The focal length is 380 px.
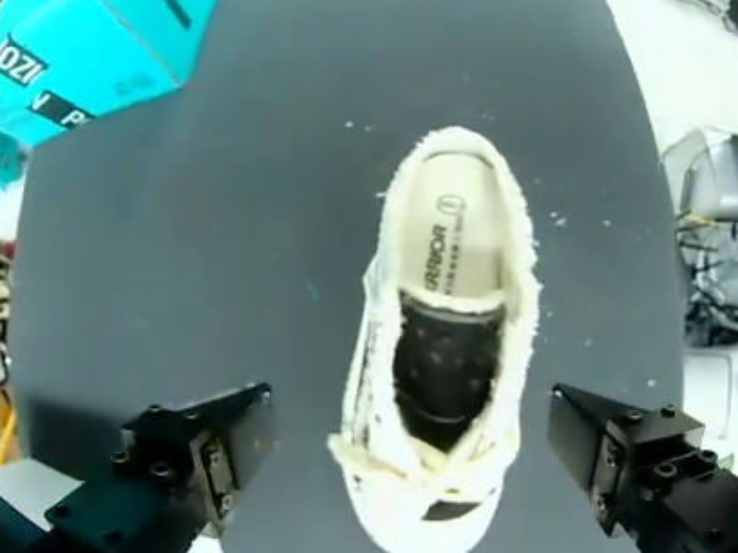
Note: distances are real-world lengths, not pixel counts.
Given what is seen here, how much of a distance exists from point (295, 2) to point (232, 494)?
381 millimetres

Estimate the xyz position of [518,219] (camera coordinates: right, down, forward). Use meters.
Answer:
(0.079, -0.030, 0.190)

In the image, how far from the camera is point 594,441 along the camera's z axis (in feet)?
0.222

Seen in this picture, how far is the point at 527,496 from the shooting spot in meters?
0.220

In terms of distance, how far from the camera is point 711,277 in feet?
2.339

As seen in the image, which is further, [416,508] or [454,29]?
[454,29]

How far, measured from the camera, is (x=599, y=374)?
22.5 cm

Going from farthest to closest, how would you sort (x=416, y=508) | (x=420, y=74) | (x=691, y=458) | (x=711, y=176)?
(x=711, y=176)
(x=420, y=74)
(x=416, y=508)
(x=691, y=458)

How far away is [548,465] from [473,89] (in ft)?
0.929

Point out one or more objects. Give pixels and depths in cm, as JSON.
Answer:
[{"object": "dark counter", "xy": [254, 286], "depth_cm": 26.0}, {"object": "low canvas shoe", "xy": [436, 356], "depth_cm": 17.2}]

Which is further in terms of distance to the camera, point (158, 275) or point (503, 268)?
point (158, 275)

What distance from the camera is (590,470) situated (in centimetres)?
6.8

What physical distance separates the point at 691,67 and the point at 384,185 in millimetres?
1665

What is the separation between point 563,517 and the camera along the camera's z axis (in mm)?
213

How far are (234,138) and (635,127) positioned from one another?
13.00 inches

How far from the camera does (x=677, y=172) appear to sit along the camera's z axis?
0.732 metres

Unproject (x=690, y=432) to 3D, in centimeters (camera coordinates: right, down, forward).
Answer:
(6.6, 3.5, 5.4)

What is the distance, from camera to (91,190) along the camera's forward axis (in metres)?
0.293
